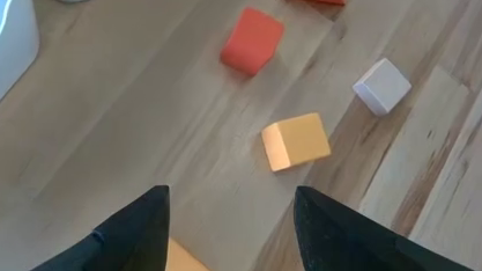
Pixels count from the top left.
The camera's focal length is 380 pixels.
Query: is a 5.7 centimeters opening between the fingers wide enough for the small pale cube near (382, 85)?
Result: Yes
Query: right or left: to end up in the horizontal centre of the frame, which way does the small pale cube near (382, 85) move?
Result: Left
